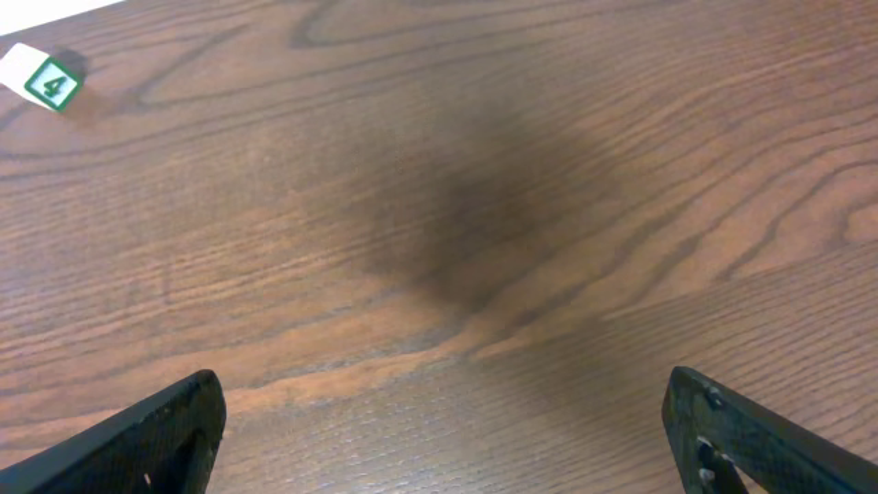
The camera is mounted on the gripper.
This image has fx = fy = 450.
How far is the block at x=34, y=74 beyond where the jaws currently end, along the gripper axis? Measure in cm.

25.1

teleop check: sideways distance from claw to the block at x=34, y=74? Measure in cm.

27.7 to the left

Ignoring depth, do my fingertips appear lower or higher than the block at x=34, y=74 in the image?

lower

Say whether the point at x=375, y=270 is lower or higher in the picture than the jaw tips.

higher

